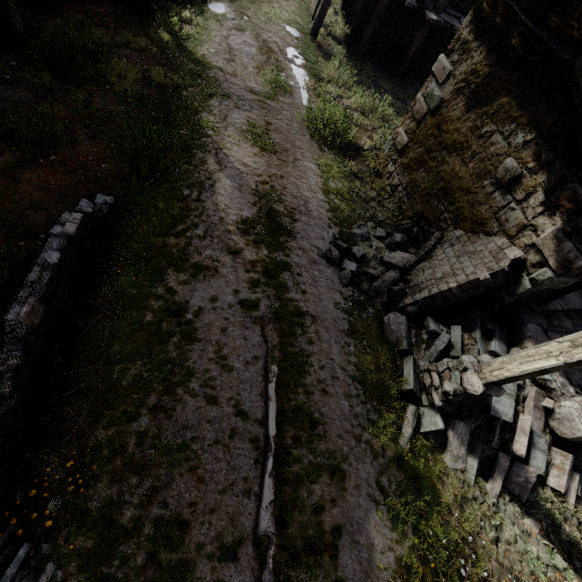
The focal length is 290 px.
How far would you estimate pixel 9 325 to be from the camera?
10.5 ft

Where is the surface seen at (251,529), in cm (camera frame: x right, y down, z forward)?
(-46, 278, 339)

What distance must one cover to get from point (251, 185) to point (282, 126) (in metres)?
3.22

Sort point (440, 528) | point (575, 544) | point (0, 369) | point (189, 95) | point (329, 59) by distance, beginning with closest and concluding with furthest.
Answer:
point (0, 369) → point (440, 528) → point (575, 544) → point (189, 95) → point (329, 59)

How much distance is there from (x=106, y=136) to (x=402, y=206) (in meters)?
7.51

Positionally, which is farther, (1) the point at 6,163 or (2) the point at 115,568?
(1) the point at 6,163

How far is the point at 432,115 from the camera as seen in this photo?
7.23m

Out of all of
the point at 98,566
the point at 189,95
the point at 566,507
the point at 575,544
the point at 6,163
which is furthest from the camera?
the point at 189,95

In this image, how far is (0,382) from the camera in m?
3.07

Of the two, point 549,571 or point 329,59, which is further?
point 329,59

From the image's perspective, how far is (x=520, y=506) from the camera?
15.0 feet

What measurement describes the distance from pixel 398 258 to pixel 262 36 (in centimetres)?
1193

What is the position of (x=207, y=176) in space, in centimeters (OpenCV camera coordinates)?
(-185, -253, 645)

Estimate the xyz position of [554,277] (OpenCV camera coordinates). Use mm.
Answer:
(4220, -211, 4664)

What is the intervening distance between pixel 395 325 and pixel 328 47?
51.2ft

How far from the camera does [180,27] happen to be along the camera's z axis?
1037 cm

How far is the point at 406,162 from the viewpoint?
8.05 meters

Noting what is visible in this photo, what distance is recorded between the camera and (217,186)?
638 centimetres

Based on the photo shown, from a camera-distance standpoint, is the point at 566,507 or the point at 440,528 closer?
the point at 440,528

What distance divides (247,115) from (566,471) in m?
10.6

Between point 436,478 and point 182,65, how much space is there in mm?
12087

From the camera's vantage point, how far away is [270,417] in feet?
13.6

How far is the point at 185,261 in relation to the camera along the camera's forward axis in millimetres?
5066
